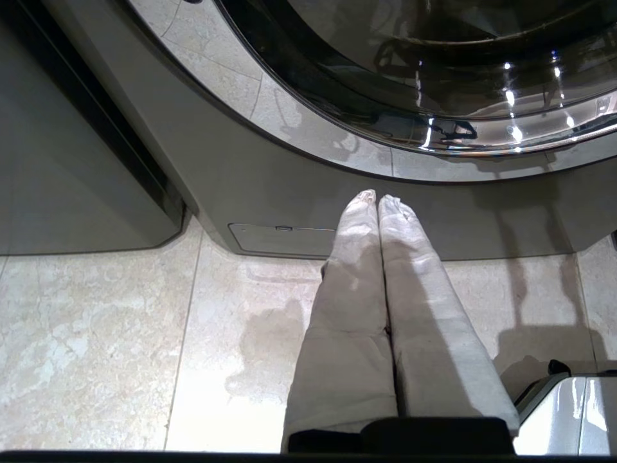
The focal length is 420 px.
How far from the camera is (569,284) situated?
0.686 m

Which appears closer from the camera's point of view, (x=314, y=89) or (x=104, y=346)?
(x=314, y=89)

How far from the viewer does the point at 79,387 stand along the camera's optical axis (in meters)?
0.685

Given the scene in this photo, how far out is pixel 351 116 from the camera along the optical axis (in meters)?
0.357

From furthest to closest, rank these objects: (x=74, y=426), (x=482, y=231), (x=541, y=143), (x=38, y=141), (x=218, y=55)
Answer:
(x=74, y=426), (x=482, y=231), (x=38, y=141), (x=541, y=143), (x=218, y=55)

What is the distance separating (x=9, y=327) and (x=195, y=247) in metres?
0.324

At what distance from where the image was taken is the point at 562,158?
379mm

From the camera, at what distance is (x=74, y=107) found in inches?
17.53

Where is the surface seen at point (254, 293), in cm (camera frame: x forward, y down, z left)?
(72.2, 10.4, 8.9)

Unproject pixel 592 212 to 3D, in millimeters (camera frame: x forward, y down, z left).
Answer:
(538, -26, -381)

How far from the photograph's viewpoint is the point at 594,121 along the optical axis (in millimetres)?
351

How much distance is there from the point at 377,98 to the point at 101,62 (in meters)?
0.224

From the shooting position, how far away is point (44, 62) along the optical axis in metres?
0.396

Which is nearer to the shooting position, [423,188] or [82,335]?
[423,188]

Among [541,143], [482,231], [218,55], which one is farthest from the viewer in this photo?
[482,231]

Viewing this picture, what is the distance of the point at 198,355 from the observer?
689 millimetres

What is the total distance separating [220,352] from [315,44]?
518 millimetres

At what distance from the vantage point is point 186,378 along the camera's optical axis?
676mm

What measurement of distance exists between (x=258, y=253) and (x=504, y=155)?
43.9cm

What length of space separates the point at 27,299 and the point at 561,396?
0.802 meters

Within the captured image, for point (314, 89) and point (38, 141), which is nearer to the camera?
point (314, 89)

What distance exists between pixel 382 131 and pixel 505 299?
45.8 centimetres

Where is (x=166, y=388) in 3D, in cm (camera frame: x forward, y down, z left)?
(67.2, 24.5, 21.9)
